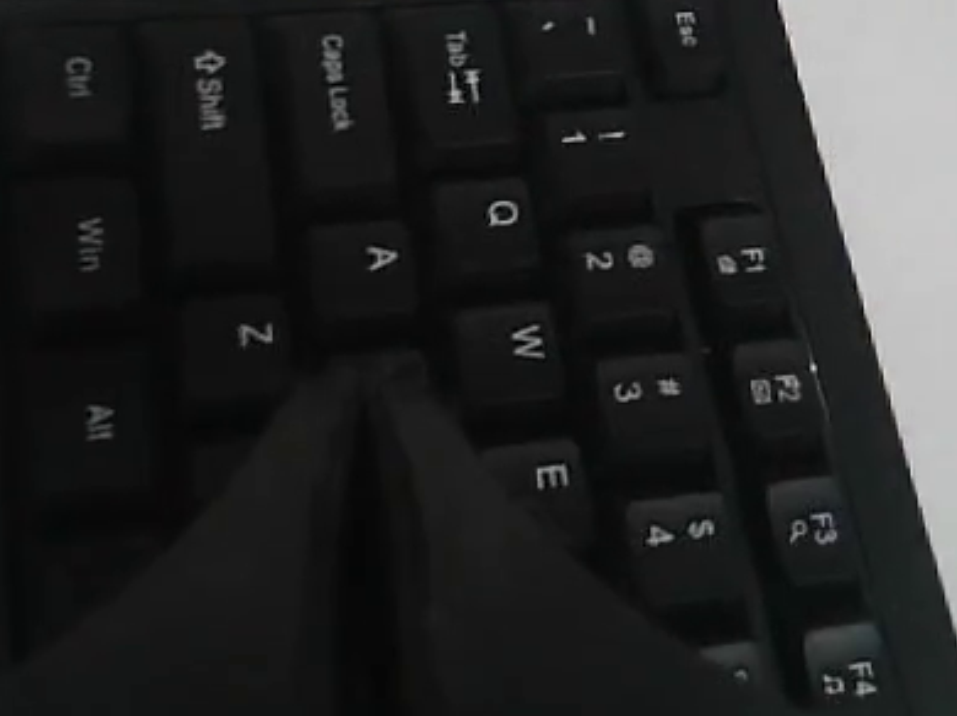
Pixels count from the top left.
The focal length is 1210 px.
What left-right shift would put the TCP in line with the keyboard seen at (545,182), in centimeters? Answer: right 2.9 cm
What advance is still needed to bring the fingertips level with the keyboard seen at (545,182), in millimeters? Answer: 65 mm
